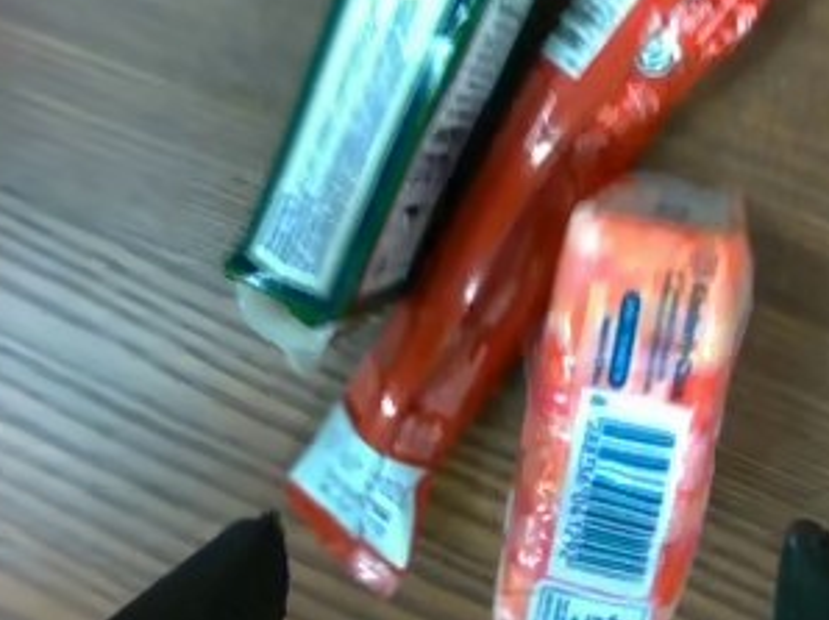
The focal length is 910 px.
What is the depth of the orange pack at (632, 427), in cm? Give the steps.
Physical size ≈ 2.9 cm
Endpoints: (528, 406), (715, 445)
Apparent size = sqrt((715 - 528)^2 + (445 - 406)^2) = 191 px
Depth = focal length * physical size / apparent size = 910 * 2.9 / 191 = 13.8 cm
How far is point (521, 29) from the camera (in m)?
0.166
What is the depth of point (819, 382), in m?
0.179
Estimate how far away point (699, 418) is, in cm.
13.2
